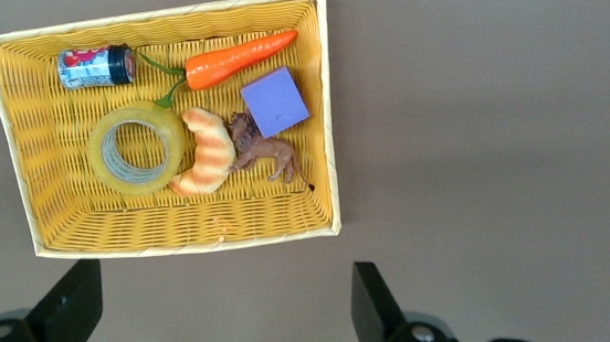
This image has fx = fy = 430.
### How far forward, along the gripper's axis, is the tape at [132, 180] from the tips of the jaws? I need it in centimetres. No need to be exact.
37 cm in the pointing direction.

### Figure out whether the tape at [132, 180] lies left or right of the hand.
Should be left.

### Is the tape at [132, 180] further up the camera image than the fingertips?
Yes.

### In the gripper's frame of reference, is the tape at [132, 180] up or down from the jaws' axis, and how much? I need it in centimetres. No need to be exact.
It's 6 cm down.

